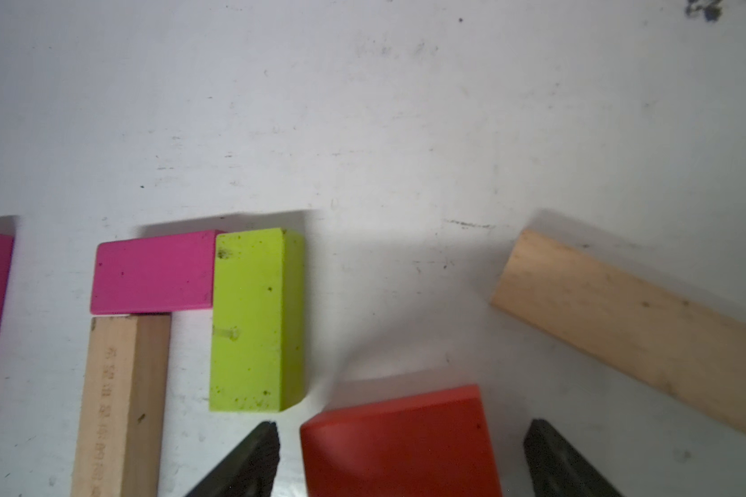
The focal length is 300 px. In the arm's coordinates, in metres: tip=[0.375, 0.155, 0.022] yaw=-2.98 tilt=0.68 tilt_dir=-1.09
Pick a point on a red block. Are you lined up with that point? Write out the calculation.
Red block: pixel (400, 457)
Going straight down, the gripper lands at: (404, 437)
Error right in the picture ~ 0.000 m
Error up in the picture ~ -0.005 m
Picture right, in the arm's axes = (cos(yaw), sin(yaw)) = (cos(-2.98), sin(-2.98)) = (-0.987, -0.161)
Picture up, in the arm's axes = (-sin(yaw), cos(yaw)) = (0.161, -0.987)
Move = error right * picture right + error up * picture up = 0.000 * (-0.987, -0.161) + (-0.005) * (0.161, -0.987) = (-0.001, 0.005) m
Goal = tip + move = (0.375, 0.155) + (-0.001, 0.005) = (0.374, 0.160) m
Length of the move = sqrt((-0.001)**2 + 0.005**2) = 0.005 m
Lined up (within 0.02 m)? 0.005 < 0.02, so yes
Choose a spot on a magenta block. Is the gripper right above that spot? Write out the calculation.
Magenta block: pixel (152, 274)
Going straight down, the gripper lands at: (404, 437)
Error right in the picture ~ -0.101 m
Error up in the picture ~ 0.049 m
Picture right, in the arm's axes = (cos(yaw), sin(yaw)) = (cos(-2.98), sin(-2.98)) = (-0.987, -0.161)
Picture up, in the arm's axes = (-sin(yaw), cos(yaw)) = (0.161, -0.987)
Move = error right * picture right + error up * picture up = -0.101 * (-0.987, -0.161) + 0.049 * (0.161, -0.987) = (0.108, -0.032) m
Goal = tip + move = (0.375, 0.155) + (0.108, -0.032) = (0.483, 0.123) m
Length of the move = sqrt(0.108**2 + (-0.032)**2) = 0.113 m
Lined up (within 0.02 m)? 0.113 >= 0.02, so no
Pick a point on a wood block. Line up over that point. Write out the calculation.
Wood block: pixel (734, 371)
Going straight down, the gripper lands at: (404, 437)
Error right in the picture ~ 0.089 m
Error up in the picture ~ 0.022 m
Picture right, in the arm's axes = (cos(yaw), sin(yaw)) = (cos(-2.98), sin(-2.98)) = (-0.987, -0.161)
Picture up, in the arm's axes = (-sin(yaw), cos(yaw)) = (0.161, -0.987)
Move = error right * picture right + error up * picture up = 0.089 * (-0.987, -0.161) + 0.022 * (0.161, -0.987) = (-0.084, -0.036) m
Goal = tip + move = (0.375, 0.155) + (-0.084, -0.036) = (0.291, 0.119) m
Length of the move = sqrt((-0.084)**2 + (-0.036)**2) = 0.091 m
Lined up before the move (within 0.02 m)? 0.091 >= 0.02, so no
